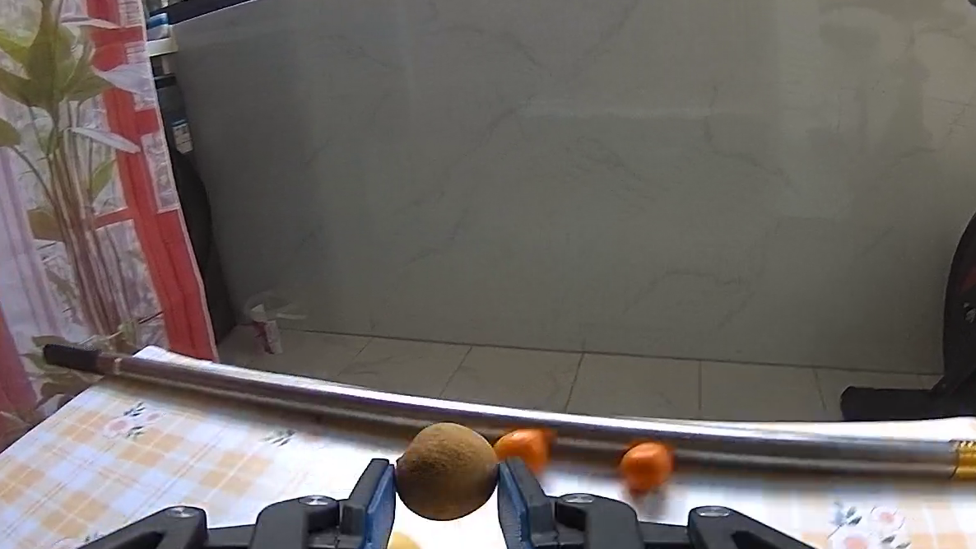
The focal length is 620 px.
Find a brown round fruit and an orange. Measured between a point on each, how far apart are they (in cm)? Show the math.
Brown round fruit: at (448, 467), depth ≈ 12.9 cm
Orange: at (649, 462), depth ≈ 37.7 cm
Offset across the image ≈ 14.6 cm
Depth offset = 37.7 − 12.9 = 24.8 cm
Total distance = √(offset across the image² + depth offset²) = √(14.6² + 24.8²) = 28.8 cm
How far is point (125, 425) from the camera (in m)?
0.532
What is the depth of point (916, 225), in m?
1.029
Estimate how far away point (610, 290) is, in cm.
139.2
